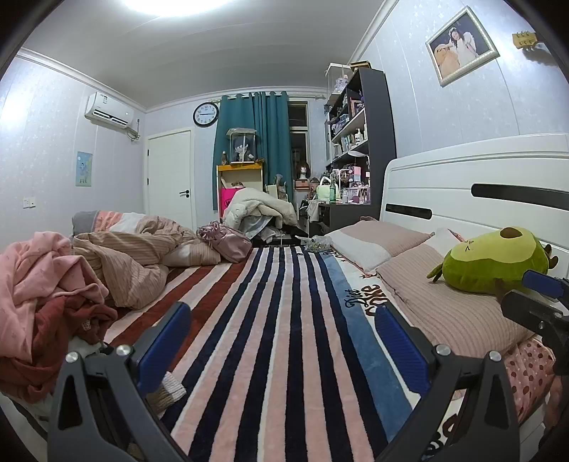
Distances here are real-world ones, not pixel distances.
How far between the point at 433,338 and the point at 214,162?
3187mm

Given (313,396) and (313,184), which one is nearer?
(313,396)

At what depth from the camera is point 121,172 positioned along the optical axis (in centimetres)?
242.4

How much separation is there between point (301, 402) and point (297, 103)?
3.539 meters

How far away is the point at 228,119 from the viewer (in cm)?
281.8

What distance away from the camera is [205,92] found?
271.7cm

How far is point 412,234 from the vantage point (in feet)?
3.285

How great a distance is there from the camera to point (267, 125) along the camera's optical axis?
9.366 feet

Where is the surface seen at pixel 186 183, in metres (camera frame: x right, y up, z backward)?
(-1.493, 0.878, -3.055)

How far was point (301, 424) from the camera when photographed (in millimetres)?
263

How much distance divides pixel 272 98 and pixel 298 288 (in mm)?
3012

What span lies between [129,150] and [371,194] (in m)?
3.376

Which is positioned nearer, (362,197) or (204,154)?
(362,197)

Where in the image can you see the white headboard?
(480, 178)

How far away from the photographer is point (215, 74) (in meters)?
2.258

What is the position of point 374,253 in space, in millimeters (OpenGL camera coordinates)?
(437, -62, -989)

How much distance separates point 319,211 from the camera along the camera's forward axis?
76.63 inches

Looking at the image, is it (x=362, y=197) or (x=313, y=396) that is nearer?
(x=313, y=396)
